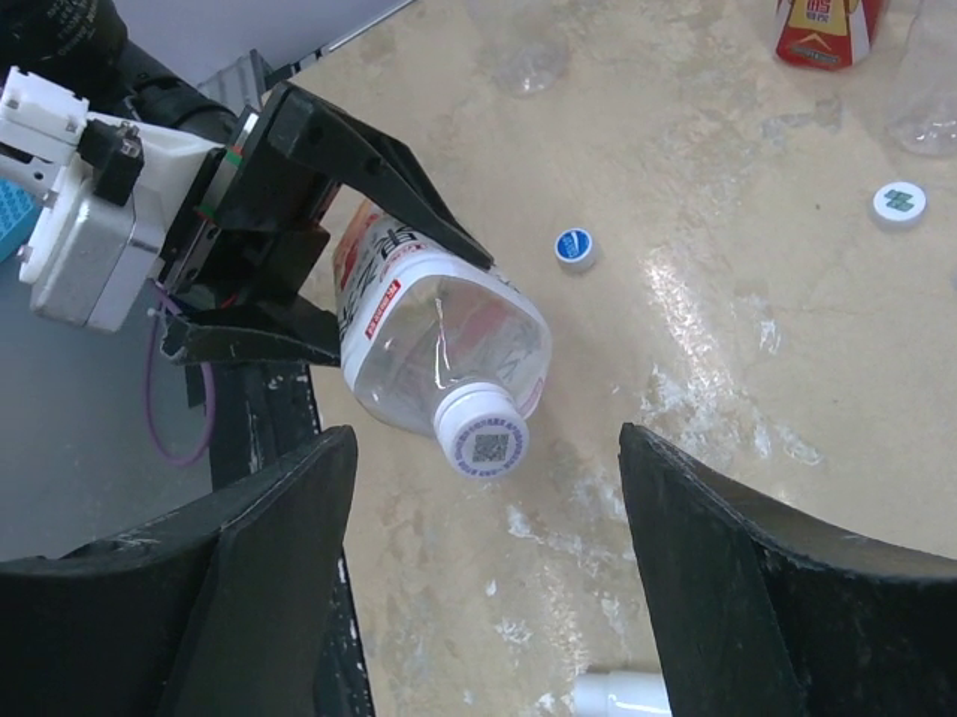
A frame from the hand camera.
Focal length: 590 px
If the white tube and the bottle at <446, 350> swapped places, would the white tube end up closer to the camera than it is now?
A: yes
B: no
A

In image terms, which way, right or left, should the gripper shift to go from the white tube over to the bottle at <446, 350>?
A: left
B: right
A

To drag a selection box from the center of the cap at <480, 426> to the center of the white tube in top-origin pixel coordinates, would the y displacement be positive or negative?
A: positive
B: negative
A

Flicking between left and right images of a stereo camera here, which would appear to jump less: the white tube or the bottle at <446, 350>?
A: the bottle
B: the white tube
B

